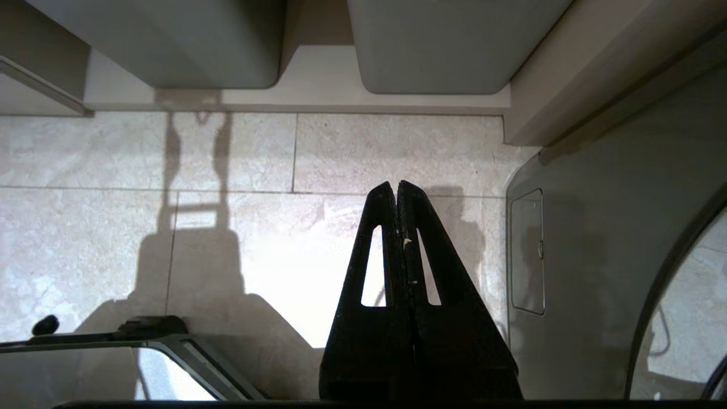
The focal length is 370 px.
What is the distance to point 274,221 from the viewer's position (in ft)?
1.997

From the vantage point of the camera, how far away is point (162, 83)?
0.589m

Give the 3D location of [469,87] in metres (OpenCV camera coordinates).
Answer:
(0.154, -0.174, 0.556)

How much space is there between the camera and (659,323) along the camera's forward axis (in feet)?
0.825

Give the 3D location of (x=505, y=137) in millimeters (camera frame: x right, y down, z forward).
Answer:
(226, -108, 605)

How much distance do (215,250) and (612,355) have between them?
54.4 cm

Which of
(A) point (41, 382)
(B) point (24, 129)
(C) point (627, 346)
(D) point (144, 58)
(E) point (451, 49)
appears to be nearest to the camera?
(C) point (627, 346)

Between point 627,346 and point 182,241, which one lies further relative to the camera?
point 182,241

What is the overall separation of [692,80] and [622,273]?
5.95 inches

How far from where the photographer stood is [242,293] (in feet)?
1.942

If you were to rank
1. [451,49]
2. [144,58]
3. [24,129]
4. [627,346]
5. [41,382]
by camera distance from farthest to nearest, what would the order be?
[24,129], [144,58], [451,49], [41,382], [627,346]

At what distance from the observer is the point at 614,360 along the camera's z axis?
30.8 centimetres

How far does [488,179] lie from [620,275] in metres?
0.318

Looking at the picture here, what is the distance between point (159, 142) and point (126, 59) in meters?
0.154

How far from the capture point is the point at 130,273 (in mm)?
601

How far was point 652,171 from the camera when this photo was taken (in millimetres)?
275

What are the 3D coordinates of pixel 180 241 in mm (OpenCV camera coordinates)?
(-308, 63, 608)

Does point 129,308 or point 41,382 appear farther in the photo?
point 129,308

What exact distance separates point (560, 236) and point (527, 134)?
20.5cm

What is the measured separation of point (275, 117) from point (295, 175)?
10.9cm

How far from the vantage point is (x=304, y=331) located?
0.580 m

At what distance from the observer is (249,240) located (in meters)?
0.605
